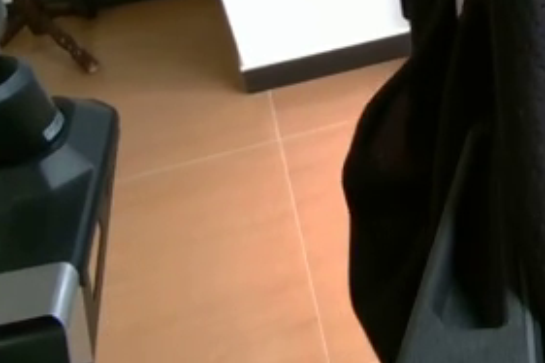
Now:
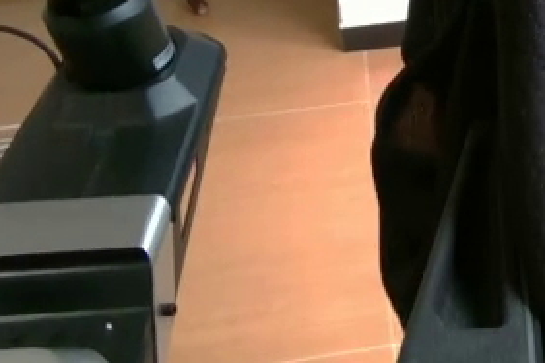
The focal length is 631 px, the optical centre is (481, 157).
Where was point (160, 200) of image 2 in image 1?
[66, 267]
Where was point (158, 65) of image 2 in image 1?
[48, 136]
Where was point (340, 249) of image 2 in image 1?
[266, 291]
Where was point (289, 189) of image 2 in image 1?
[207, 239]
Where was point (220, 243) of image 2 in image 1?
[140, 304]
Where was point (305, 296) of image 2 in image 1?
[236, 343]
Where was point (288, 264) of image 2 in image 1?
[214, 315]
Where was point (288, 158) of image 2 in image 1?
[201, 208]
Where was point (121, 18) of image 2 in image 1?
[5, 94]
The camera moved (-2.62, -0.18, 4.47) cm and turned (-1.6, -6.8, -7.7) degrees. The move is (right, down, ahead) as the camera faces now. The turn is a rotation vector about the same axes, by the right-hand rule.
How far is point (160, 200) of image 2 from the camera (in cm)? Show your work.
Same point in image 1: (66, 267)
Lens distortion: too large to triangulate
Depth by eye ≈ 46.5 cm
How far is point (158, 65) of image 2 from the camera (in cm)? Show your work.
Same point in image 1: (48, 136)
Lens distortion: too large to triangulate
Depth by eye ≈ 54.7 cm
